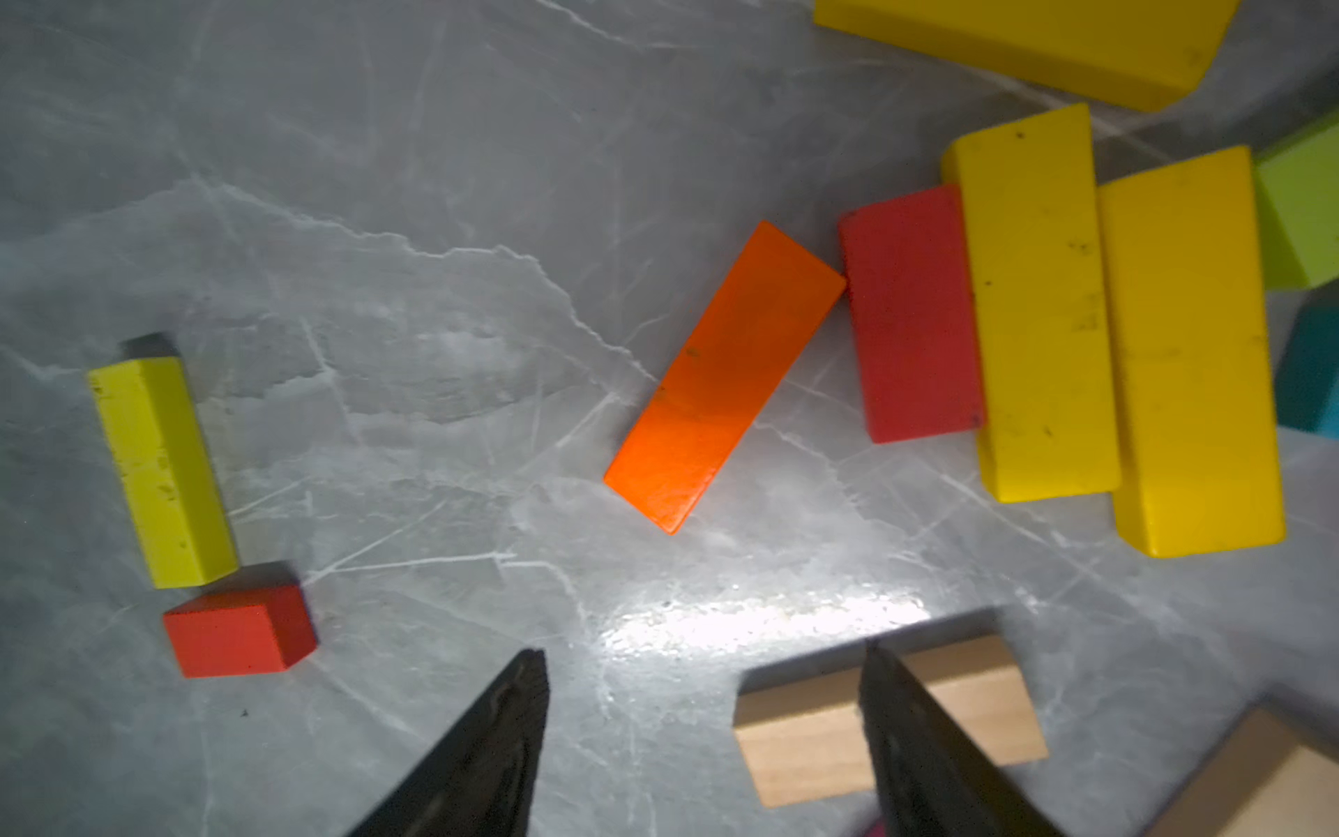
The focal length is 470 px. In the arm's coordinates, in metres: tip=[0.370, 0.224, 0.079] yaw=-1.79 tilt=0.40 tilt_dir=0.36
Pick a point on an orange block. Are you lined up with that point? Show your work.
Orange block: at (774, 300)
Spot straight below the gripper: (729, 543)
Gap right in the image ~ 0.013 m
Gap up in the image ~ 0.075 m
Image right, in the arm's axes = (cos(yaw), sin(yaw)) = (cos(-1.79), sin(-1.79)) = (-0.217, -0.976)
Image up, in the arm's axes = (-sin(yaw), cos(yaw)) = (0.976, -0.217)
Move = gap right * image right + gap up * image up = 0.013 * (-0.217, -0.976) + 0.075 * (0.976, -0.217) = (0.070, -0.029) m
New position = tip + move = (0.370, 0.224) + (0.070, -0.029) = (0.440, 0.195) m
Length of the move = sqrt(0.070**2 + (-0.029)**2) = 0.076 m
Lined up (within 0.02 m)? 0.076 >= 0.02, so no
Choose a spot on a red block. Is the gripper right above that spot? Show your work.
Red block: at (904, 242)
Spot straight below the gripper: (729, 543)
Gap right in the image ~ 0.046 m
Gap up in the image ~ 0.088 m
Image right, in the arm's axes = (cos(yaw), sin(yaw)) = (cos(-1.79), sin(-1.79)) = (-0.217, -0.976)
Image up, in the arm's axes = (-sin(yaw), cos(yaw)) = (0.976, -0.217)
Move = gap right * image right + gap up * image up = 0.046 * (-0.217, -0.976) + 0.088 * (0.976, -0.217) = (0.076, -0.064) m
New position = tip + move = (0.370, 0.224) + (0.076, -0.064) = (0.446, 0.160) m
Length of the move = sqrt(0.076**2 + (-0.064)**2) = 0.099 m
Lined up (within 0.02 m)? 0.099 >= 0.02, so no
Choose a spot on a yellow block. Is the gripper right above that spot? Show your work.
Yellow block: at (1020, 167)
Spot straight below the gripper: (729, 543)
Gap right in the image ~ 0.072 m
Gap up in the image ~ 0.104 m
Image right, in the arm's axes = (cos(yaw), sin(yaw)) = (cos(-1.79), sin(-1.79)) = (-0.217, -0.976)
Image up, in the arm's axes = (-sin(yaw), cos(yaw)) = (0.976, -0.217)
Move = gap right * image right + gap up * image up = 0.072 * (-0.217, -0.976) + 0.104 * (0.976, -0.217) = (0.086, -0.093) m
New position = tip + move = (0.370, 0.224) + (0.086, -0.093) = (0.456, 0.131) m
Length of the move = sqrt(0.086**2 + (-0.093)**2) = 0.127 m
Lined up (within 0.02 m)? 0.127 >= 0.02, so no
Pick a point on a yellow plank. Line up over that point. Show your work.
Yellow plank: at (146, 408)
Spot straight below the gripper: (729, 543)
Gap right in the image ~ -0.231 m
Gap up in the image ~ 0.037 m
Image right, in the arm's axes = (cos(yaw), sin(yaw)) = (cos(-1.79), sin(-1.79)) = (-0.217, -0.976)
Image up, in the arm's axes = (-sin(yaw), cos(yaw)) = (0.976, -0.217)
Move = gap right * image right + gap up * image up = -0.231 * (-0.217, -0.976) + 0.037 * (0.976, -0.217) = (0.086, 0.217) m
New position = tip + move = (0.370, 0.224) + (0.086, 0.217) = (0.456, 0.441) m
Length of the move = sqrt(0.086**2 + 0.217**2) = 0.233 m
Lined up already (within 0.02 m)? 0.233 >= 0.02, so no
